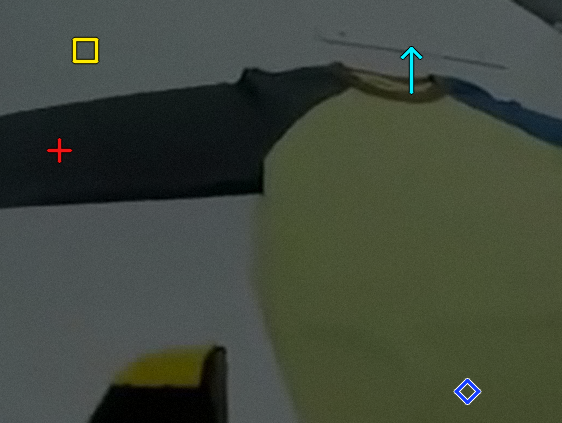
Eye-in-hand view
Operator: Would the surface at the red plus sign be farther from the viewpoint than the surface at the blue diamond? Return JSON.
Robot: {"value": true}
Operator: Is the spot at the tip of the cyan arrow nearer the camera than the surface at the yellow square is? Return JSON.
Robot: {"value": false}
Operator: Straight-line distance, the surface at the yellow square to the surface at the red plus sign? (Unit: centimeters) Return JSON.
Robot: {"value_cm": 17.5}
